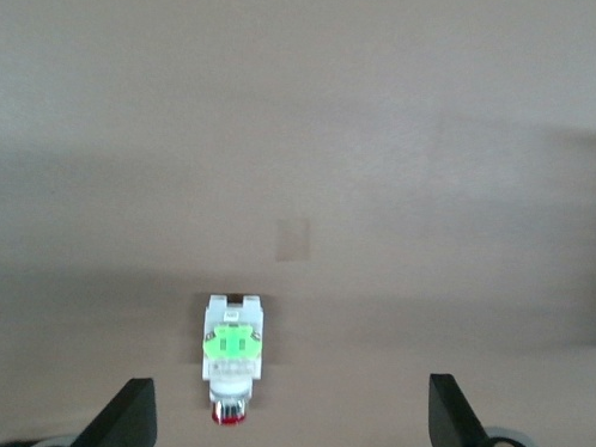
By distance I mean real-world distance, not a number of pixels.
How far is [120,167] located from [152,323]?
105 mm

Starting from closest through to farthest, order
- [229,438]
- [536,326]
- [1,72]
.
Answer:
[1,72]
[229,438]
[536,326]

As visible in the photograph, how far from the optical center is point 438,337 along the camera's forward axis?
1.142 ft

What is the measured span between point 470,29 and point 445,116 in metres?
0.06

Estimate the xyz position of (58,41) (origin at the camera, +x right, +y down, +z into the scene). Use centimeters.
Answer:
(-14.5, -11.1, 28.5)

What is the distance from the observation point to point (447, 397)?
13.1 centimetres

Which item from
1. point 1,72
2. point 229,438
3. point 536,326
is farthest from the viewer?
point 536,326

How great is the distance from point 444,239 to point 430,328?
0.223 feet

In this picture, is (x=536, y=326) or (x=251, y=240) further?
(x=536, y=326)

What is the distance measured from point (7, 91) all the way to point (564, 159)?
38.5cm

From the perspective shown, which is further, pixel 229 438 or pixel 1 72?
pixel 229 438

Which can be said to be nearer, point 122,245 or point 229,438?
point 122,245

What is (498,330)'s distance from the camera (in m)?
0.35

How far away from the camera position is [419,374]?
350 millimetres

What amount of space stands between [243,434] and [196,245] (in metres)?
0.14

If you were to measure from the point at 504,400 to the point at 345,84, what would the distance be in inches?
10.91

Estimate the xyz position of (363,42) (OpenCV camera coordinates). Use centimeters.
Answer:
(4.4, -12.4, 31.0)

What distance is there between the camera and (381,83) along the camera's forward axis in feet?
1.04

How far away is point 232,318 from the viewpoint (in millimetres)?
305

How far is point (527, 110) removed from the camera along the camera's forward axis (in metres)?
0.33

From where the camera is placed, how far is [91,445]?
118 mm

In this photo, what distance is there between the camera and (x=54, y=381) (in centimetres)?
31.3

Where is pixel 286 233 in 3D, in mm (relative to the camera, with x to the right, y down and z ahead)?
(-8, 7, 321)
